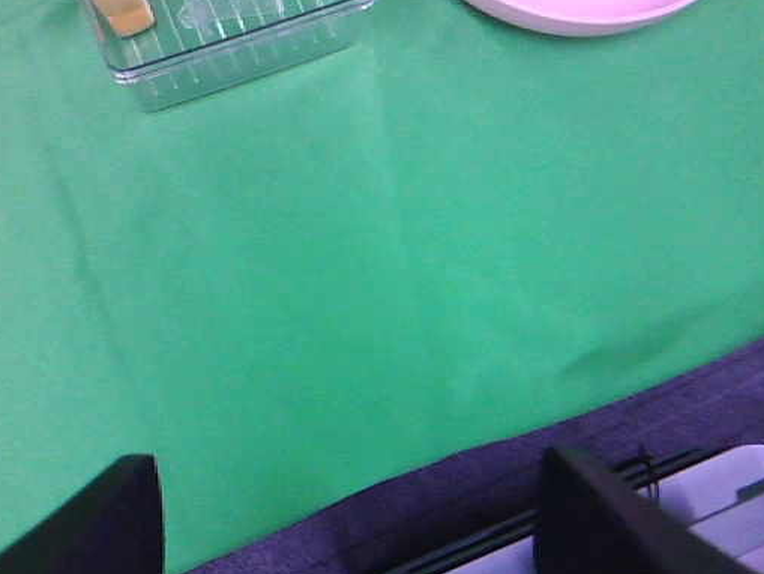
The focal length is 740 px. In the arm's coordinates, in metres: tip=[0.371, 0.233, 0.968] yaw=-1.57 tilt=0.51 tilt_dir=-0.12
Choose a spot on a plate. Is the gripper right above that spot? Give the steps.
Plate: pixel (545, 6)
Where the gripper would land: (300, 445)
Offset right in the picture ≈ 0.123 m
Offset up in the picture ≈ 0.230 m
Picture right, in the arm's axes = (cos(yaw), sin(yaw)) = (cos(-1.57), sin(-1.57)) = (0.001, -1.000)
Picture up, in the arm's axes = (-sin(yaw), cos(yaw)) = (1.000, 0.001)
Move = offset right · picture right + offset up · picture up = 0.123 · (0.001, -1.000) + 0.230 · (1.000, 0.001) = (0.230, -0.123) m
Goal = tip + move = (0.371, 0.233) + (0.230, -0.123) = (0.601, 0.110) m
Distance to move = √(0.230² + (-0.123)²) = 0.261 m
Lined up (within 0.02 m)? 0.261 ≥ 0.02, so no
